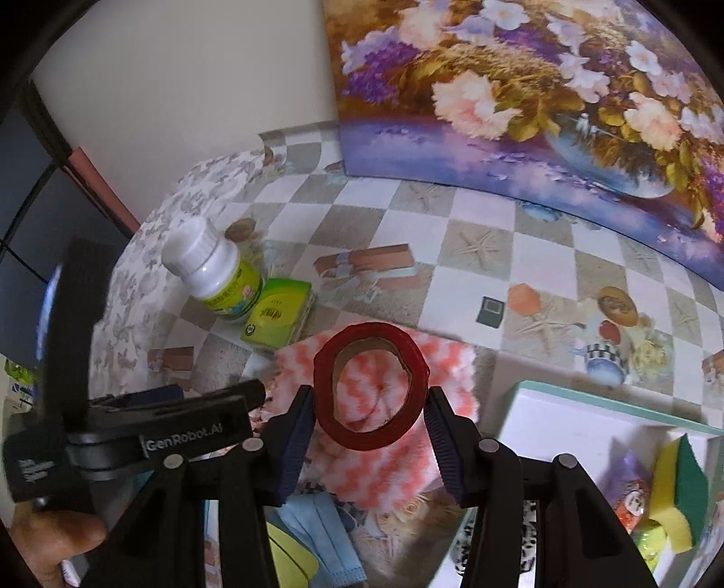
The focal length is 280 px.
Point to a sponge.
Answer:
(679, 488)

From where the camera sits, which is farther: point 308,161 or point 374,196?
point 308,161

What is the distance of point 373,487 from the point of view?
146 mm

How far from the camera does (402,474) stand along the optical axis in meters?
0.15

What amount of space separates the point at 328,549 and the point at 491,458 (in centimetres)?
14.7

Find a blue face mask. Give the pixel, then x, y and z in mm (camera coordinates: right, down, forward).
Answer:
(326,538), at (-27, 147, 141)

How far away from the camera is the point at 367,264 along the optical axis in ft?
0.84

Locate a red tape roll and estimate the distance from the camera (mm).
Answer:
(370, 385), 182 mm

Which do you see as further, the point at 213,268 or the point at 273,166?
the point at 273,166

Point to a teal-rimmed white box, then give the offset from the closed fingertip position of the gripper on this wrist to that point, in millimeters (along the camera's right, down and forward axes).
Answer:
(588,420), offset (165, 41, 19)

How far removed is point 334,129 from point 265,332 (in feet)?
0.98

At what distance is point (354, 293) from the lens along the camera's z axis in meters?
0.24

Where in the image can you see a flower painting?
(543, 99)

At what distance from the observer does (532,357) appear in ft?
0.61

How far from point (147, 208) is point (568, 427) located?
4.606 feet

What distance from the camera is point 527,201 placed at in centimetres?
25.0

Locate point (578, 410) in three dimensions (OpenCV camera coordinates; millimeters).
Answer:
(157, 68, 153)

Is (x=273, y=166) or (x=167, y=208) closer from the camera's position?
(x=273, y=166)

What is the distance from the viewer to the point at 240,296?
0.738 feet

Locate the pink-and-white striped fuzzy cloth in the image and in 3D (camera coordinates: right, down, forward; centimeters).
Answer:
(447, 357), at (5.5, 2.7, 18.4)

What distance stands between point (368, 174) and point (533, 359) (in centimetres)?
27.5

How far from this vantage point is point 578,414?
0.501 ft

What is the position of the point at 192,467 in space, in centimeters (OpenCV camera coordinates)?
(-5.5, 4.7, 6.6)
